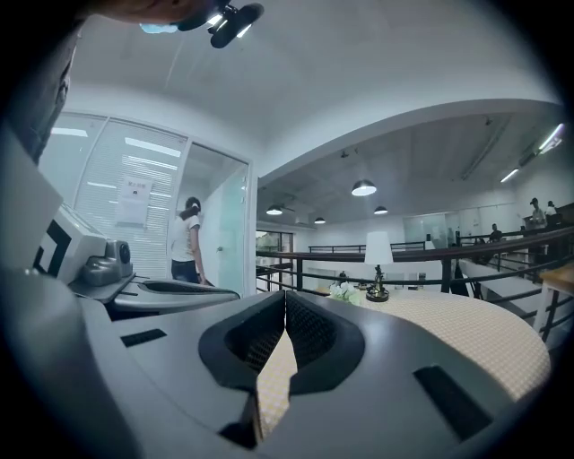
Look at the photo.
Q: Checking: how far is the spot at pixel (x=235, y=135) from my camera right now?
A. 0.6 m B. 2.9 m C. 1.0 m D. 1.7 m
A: D
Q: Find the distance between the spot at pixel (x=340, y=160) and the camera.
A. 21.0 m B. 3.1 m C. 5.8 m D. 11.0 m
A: B
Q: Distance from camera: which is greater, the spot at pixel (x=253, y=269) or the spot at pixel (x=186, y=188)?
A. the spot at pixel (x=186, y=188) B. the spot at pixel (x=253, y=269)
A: B
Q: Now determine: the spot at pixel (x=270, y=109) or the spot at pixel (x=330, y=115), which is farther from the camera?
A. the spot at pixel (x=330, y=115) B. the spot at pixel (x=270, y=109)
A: B
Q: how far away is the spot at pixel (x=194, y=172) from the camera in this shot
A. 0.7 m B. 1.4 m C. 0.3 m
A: B
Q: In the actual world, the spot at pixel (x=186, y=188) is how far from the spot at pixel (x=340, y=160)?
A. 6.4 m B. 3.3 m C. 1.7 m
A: B
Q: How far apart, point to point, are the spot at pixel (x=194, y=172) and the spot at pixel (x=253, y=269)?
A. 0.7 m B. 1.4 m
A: B
